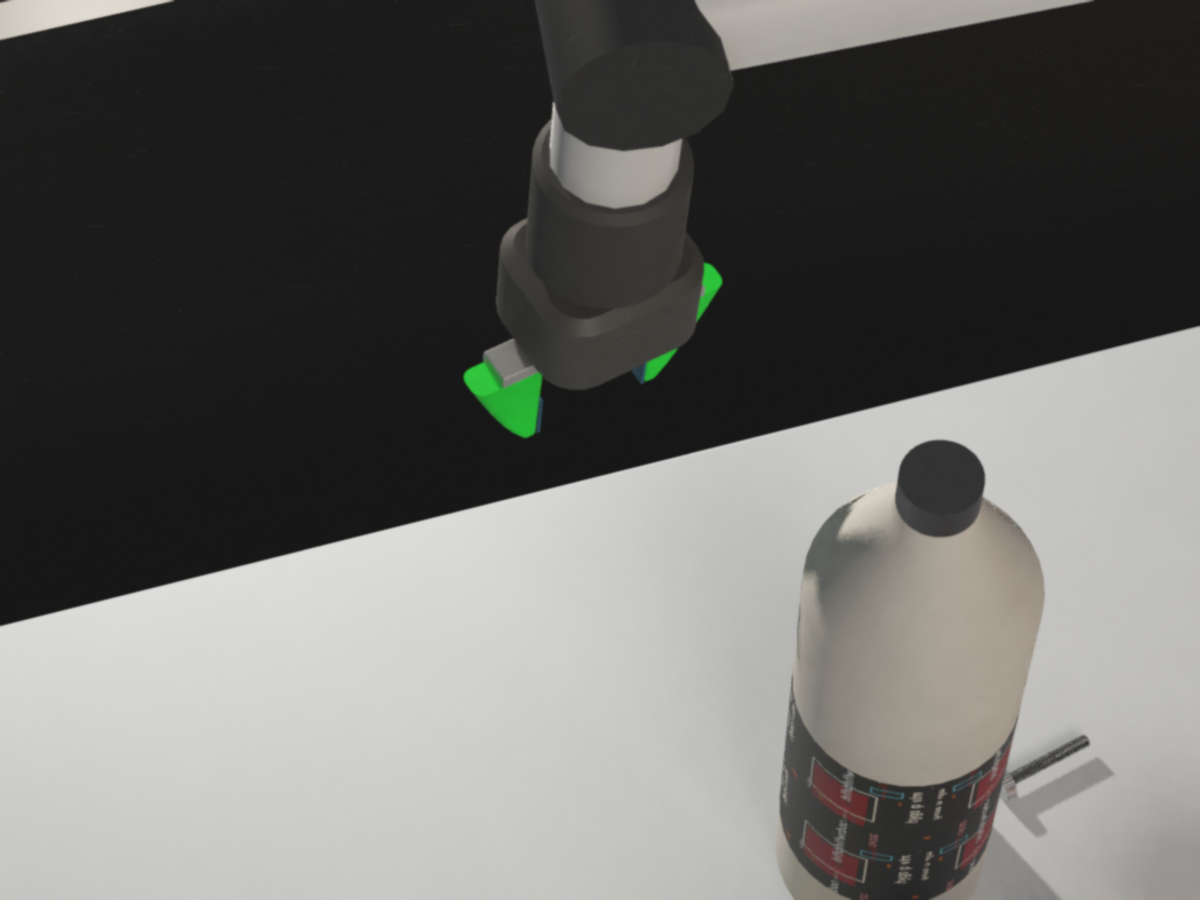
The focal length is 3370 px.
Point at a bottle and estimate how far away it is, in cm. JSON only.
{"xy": [906, 686], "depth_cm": 119.9}
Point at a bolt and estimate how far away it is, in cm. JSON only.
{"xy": [1040, 765], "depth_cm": 143.2}
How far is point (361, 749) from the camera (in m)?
1.446
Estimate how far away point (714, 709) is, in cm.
145.6
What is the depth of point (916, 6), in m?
1.066
